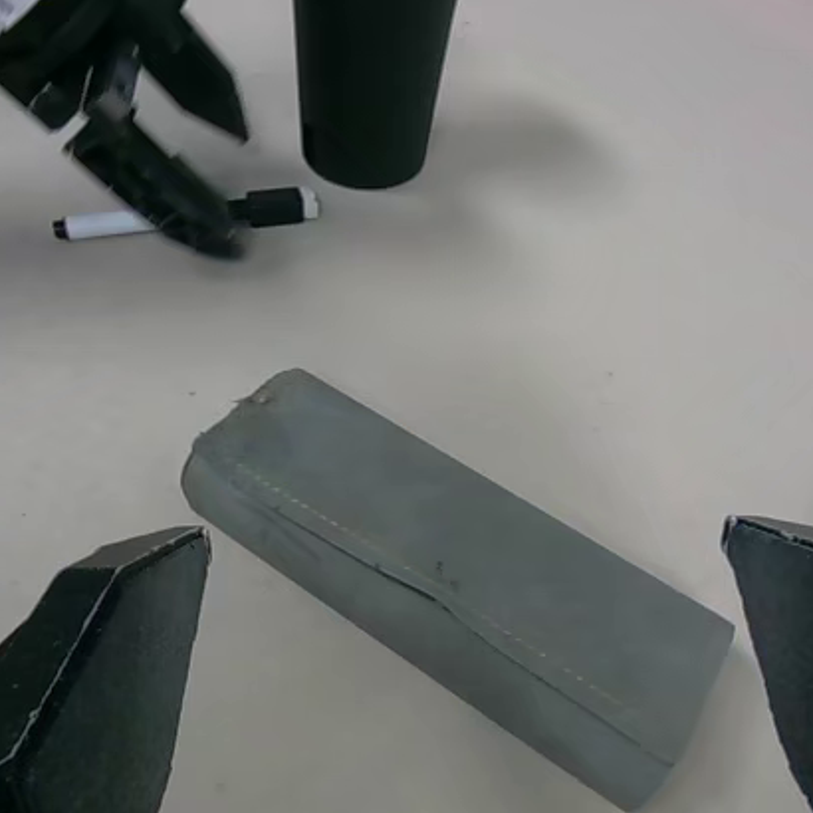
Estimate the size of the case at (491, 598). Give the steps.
Actual size ~ 15.8 cm
Edges: (215, 422), (695, 728)
Size in the image = sqrt((695 - 215)**2 + (728 - 422)**2) = 569 px
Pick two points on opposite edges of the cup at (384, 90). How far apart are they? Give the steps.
Actual size ~ 5.8 cm
Edges: (298, 90), (437, 90)
Size in the image = 437 - 298 = 139 px
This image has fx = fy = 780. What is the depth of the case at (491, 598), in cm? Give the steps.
Distance from the camera = focal length * actual size / size in the image = 780 * 15.8 / 569 = 21.7 cm
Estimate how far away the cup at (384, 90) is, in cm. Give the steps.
Distance from the camera = focal length * actual size / size in the image = 780 * 5.8 / 139 = 32.5 cm
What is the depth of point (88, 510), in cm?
24.1
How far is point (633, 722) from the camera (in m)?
0.193
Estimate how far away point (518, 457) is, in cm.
26.0
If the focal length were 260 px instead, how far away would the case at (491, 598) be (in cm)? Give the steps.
Distance from the camera = focal length * actual size / size in the image = 260 * 15.8 / 569 = 7.2 cm
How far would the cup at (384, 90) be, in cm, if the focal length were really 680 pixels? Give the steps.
Distance from the camera = focal length * actual size / size in the image = 680 * 5.8 / 139 = 28.4 cm
